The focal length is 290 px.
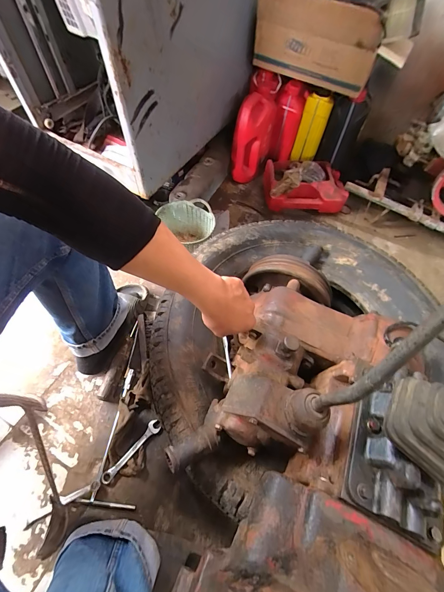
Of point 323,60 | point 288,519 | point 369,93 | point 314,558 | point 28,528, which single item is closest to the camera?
point 314,558

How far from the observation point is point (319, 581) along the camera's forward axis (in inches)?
11.33

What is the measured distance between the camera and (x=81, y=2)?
0.60 metres

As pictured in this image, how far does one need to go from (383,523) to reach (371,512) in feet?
0.06

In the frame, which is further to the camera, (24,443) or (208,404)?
(24,443)

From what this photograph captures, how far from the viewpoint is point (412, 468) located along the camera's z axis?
1.100 feet

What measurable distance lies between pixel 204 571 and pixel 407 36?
1.02 metres

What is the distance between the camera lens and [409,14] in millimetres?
625

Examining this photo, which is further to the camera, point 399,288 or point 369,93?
point 369,93

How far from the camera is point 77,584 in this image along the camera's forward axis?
0.34 metres

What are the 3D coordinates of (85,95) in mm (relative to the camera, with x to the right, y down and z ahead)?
(-388, -571, 811)

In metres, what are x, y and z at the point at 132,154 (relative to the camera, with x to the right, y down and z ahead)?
(-0.218, -0.346, 0.695)

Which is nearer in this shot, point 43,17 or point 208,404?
point 208,404

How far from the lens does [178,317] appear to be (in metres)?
0.63

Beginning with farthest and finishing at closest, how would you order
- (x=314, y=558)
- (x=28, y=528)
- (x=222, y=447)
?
(x=28, y=528), (x=222, y=447), (x=314, y=558)

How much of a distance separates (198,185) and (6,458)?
36.53 inches

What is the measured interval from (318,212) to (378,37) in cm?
46.0

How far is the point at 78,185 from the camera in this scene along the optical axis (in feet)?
0.91

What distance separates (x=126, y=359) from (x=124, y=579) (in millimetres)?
423

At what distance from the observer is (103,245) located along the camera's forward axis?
0.31 metres

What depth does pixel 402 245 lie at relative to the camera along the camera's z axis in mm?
952

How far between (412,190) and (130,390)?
1012 millimetres

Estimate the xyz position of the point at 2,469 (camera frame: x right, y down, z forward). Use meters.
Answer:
(-0.480, 0.381, 0.624)
